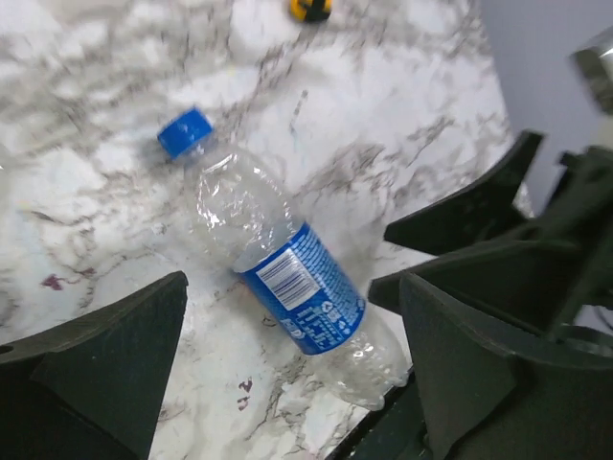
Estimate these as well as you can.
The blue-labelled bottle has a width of 5 centimetres.
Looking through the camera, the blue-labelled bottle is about 22 centimetres away.
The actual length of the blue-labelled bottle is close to 22 centimetres.
